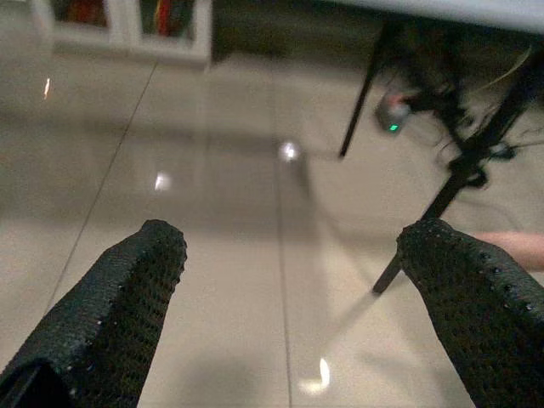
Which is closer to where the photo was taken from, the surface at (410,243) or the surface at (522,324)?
The surface at (522,324)
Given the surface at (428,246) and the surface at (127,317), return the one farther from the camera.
The surface at (428,246)
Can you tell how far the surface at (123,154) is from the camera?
Roughly 1127 mm
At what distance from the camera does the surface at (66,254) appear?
Roughly 862 mm
